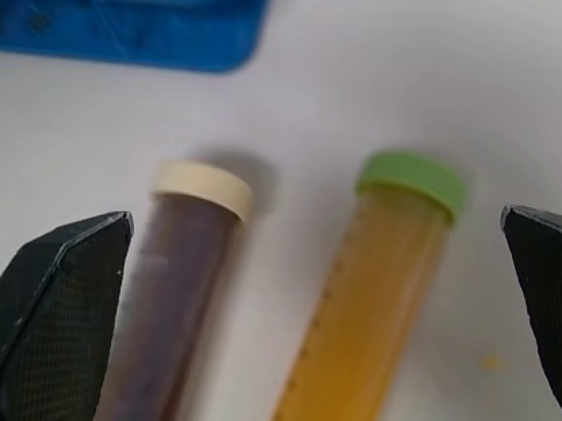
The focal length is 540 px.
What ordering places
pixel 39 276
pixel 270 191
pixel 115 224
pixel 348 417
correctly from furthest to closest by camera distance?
pixel 270 191
pixel 348 417
pixel 115 224
pixel 39 276

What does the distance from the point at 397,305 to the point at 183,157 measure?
100 mm

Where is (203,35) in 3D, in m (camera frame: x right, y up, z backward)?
(-0.032, 0.071, -0.215)

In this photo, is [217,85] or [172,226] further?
[217,85]

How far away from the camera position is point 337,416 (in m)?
0.152

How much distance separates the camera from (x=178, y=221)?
173mm

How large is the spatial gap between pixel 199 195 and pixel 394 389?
85 millimetres

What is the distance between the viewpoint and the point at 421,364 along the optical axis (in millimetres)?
165

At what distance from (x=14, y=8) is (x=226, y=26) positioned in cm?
8.8

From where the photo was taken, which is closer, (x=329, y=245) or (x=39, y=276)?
(x=39, y=276)

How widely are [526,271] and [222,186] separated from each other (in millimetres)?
105

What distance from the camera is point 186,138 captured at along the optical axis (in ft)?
0.695

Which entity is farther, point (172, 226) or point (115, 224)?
point (172, 226)

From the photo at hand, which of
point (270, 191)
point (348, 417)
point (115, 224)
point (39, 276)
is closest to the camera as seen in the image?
point (39, 276)

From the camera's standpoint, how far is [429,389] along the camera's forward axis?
162 millimetres

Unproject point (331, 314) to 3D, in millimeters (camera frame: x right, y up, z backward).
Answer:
(15, -31, -160)

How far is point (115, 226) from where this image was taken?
0.093 meters

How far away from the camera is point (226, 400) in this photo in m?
0.171

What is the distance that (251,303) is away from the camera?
182mm

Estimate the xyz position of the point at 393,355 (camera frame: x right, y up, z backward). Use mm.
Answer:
(33, -43, -160)

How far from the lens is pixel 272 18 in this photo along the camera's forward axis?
9.02 inches

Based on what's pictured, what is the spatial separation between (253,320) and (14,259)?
0.114 metres

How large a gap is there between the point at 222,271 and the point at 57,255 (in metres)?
0.109
